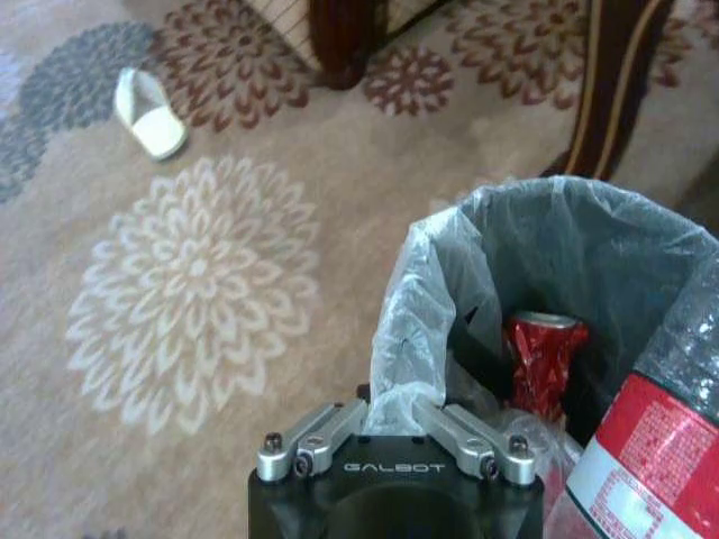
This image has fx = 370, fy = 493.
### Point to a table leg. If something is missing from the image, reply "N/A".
(x=343, y=39)

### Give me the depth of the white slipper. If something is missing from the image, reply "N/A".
Roughly 34.8 inches.

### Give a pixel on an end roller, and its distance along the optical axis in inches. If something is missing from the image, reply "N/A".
N/A

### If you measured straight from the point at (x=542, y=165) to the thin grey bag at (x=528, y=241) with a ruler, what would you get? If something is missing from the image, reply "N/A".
Roughly 23.4 inches.

